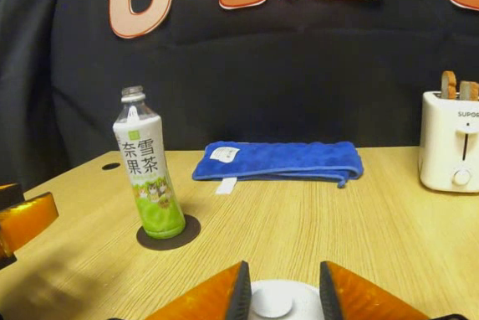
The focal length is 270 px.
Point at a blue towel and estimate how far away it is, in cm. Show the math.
Pixel: (247, 161)
Endpoints: (198, 164), (361, 164)
Span in the image = 361 - 198 = 163 px
True span ≈ 32.3 cm
Depth = focal length × true span / span in the image = 270 × 32.3 / 163 = 53.5 cm
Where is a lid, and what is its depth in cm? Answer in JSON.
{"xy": [291, 314], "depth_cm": 12.8}
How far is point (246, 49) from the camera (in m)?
0.57
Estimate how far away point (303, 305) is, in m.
0.13
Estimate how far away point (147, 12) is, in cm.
54.7
